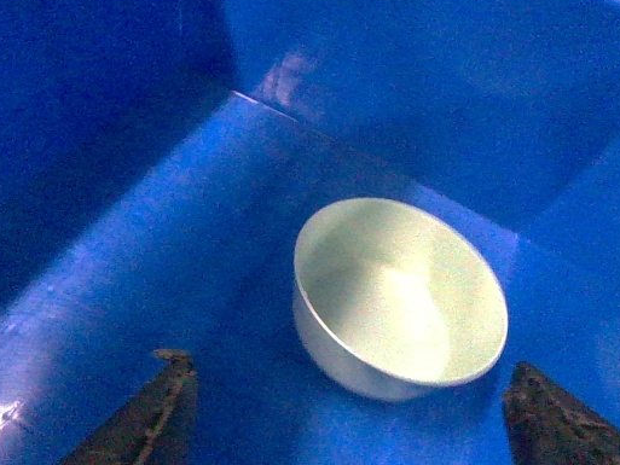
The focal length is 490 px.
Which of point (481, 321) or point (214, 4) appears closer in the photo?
point (481, 321)

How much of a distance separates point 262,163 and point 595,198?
8.69 inches

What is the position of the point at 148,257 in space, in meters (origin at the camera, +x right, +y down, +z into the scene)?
(-0.098, 0.016, 0.291)

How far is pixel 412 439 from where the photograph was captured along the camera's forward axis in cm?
25.8

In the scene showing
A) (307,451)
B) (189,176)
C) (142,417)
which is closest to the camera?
(142,417)

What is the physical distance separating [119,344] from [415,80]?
25.3cm

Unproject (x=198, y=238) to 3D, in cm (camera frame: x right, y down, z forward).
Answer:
(-7.1, 0.4, 30.9)

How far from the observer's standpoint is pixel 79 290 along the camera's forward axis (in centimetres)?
26.7

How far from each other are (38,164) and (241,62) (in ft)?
0.56

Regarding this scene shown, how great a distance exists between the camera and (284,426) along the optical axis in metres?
0.25

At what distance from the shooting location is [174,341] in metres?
0.26

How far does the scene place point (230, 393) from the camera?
0.25 m

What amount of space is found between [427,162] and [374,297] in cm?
12.7

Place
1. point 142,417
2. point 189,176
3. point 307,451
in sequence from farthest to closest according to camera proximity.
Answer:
point 189,176, point 307,451, point 142,417

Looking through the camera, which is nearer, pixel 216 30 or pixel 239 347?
pixel 239 347

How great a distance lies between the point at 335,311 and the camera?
0.957ft

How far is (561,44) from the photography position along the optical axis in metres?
0.29

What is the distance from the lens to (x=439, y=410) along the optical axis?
272mm

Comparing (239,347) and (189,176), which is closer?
(239,347)

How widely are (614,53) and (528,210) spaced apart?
0.393 ft

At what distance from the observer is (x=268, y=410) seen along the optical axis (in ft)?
0.82

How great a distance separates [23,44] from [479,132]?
11.06 inches

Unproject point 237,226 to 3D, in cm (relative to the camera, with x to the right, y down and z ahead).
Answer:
(-4.8, -0.4, 32.2)
